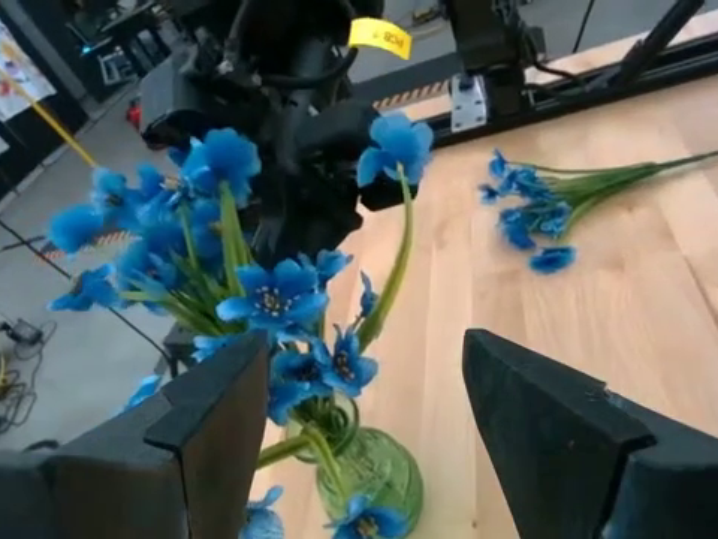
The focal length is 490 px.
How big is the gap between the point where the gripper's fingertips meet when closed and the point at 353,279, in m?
0.501

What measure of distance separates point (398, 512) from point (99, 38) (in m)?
4.611

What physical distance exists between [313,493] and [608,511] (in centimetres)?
39.8

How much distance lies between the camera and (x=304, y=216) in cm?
25.6

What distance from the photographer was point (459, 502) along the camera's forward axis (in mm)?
372

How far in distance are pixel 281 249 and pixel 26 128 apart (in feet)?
20.205

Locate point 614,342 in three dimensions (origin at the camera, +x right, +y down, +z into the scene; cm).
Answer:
(21.5, 6.2, 42.3)

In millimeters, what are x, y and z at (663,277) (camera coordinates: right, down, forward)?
(272, 7, 451)

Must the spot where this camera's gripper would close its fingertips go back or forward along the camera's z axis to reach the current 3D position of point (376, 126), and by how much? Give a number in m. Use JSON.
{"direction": "forward", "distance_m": 0.118}

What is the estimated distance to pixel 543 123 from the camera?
719 mm

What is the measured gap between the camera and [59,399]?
2219mm

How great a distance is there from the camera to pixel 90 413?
2059 mm

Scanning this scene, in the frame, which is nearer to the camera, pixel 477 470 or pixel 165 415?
pixel 165 415

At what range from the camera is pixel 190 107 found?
24.0cm

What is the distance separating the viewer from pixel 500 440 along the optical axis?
0.312 ft

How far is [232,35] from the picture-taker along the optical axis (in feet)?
0.859

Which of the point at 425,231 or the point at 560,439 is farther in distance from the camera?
the point at 425,231

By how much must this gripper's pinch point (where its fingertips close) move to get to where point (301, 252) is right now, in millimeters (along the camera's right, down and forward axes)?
(-33, -29, 146)

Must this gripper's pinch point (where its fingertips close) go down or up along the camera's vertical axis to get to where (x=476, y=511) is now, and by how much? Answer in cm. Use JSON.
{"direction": "down", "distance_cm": 15.9}

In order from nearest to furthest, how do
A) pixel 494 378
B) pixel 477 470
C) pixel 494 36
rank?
1. pixel 494 378
2. pixel 477 470
3. pixel 494 36

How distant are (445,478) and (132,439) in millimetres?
374

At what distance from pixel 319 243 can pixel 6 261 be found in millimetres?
4552

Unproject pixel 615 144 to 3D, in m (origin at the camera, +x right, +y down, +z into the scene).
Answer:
(0.316, -0.154, 0.619)

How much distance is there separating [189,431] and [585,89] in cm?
75.9

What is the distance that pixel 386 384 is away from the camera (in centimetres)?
47.4

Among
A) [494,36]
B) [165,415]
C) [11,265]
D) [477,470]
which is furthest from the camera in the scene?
[11,265]

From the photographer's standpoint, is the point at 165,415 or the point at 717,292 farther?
the point at 717,292
